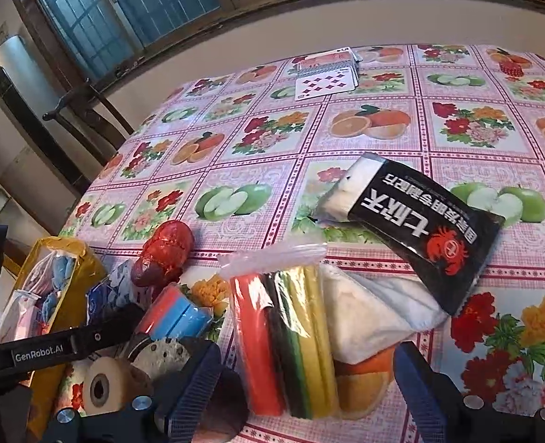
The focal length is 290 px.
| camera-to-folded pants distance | folded pants not found |
| closer to camera (the spot at pixel [373, 373] vs the spot at pixel [308, 28]) | the spot at pixel [373, 373] |
| can see the dark cylinder | true |
| 3D dist the spot at pixel [458, 271] to the spot at pixel [451, 127] | 19.2 centimeters |
